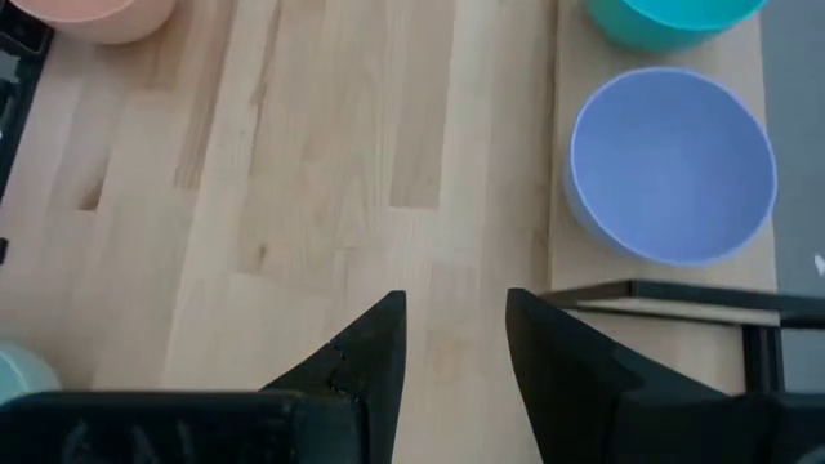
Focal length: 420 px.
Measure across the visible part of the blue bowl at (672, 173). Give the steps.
True size ~ 14.4 cm
Edges: (574, 134), (774, 200)
Size in the image = sqrt((774 - 574)**2 + (200 - 134)**2) = 211 px
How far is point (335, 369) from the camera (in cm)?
6.4
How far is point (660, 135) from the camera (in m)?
0.344
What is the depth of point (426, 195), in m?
0.407
